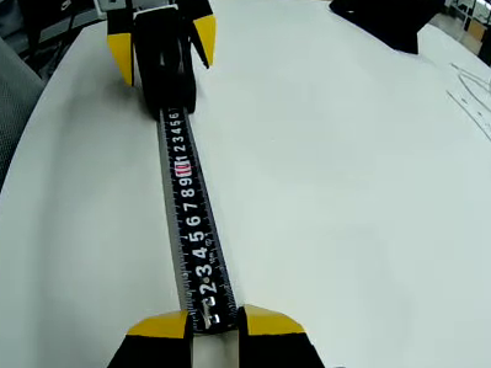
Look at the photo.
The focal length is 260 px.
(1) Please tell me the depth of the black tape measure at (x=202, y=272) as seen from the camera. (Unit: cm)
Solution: 12.9
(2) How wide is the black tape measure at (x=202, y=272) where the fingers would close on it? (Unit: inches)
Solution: 0.9
